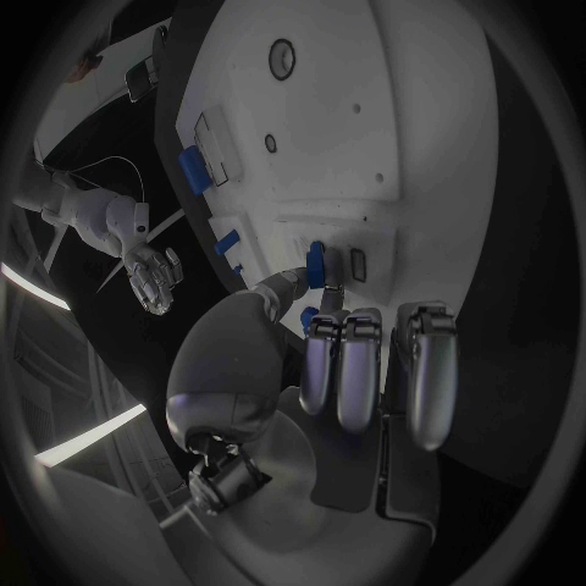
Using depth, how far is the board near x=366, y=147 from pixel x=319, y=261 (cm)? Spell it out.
seven centimetres
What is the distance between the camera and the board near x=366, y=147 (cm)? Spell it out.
seven centimetres
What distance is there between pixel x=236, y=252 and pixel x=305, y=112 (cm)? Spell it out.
twenty-two centimetres
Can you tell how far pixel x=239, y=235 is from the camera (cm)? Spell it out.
twenty-two centimetres
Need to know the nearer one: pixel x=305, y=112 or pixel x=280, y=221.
pixel x=305, y=112
